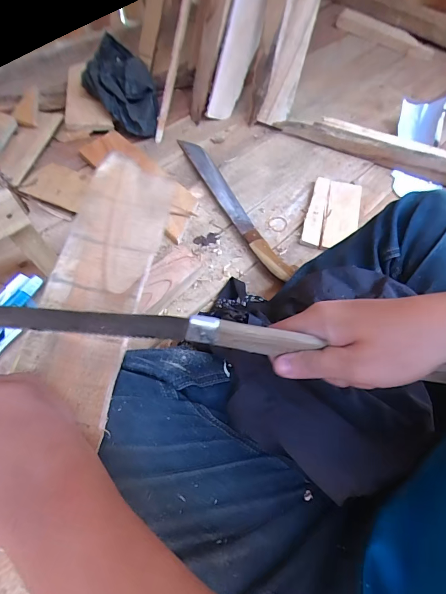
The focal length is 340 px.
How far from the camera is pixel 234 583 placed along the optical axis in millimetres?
225

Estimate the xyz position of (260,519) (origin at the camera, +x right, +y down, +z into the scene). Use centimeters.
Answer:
(2.7, 16.0, 24.5)

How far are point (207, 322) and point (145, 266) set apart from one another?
11.6 cm

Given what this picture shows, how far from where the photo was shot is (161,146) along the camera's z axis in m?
0.759

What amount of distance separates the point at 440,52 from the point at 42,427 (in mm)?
1455

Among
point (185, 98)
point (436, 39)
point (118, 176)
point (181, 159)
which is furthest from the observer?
point (436, 39)

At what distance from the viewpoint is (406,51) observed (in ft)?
3.451

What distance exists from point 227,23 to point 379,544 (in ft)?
2.851

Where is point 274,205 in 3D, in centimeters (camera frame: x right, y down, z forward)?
(10.2, -18.3, 68.2)

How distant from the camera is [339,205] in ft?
2.269

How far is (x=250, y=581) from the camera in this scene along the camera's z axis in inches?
8.98

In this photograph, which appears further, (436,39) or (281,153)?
(436,39)

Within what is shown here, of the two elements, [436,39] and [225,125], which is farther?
[436,39]

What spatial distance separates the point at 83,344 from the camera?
0.881ft

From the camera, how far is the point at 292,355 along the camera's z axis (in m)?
0.239

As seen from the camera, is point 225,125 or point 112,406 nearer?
point 112,406

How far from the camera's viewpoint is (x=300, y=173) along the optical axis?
74.2 cm

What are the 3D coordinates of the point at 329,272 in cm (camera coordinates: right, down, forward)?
(12.1, -2.7, 38.7)

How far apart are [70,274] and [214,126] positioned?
0.639 meters

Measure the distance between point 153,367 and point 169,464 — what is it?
7.3 cm

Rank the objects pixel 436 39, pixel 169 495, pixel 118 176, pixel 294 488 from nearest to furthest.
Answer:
pixel 169 495 < pixel 294 488 < pixel 118 176 < pixel 436 39

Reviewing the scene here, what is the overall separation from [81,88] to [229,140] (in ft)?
1.094

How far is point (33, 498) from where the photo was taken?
0.168m
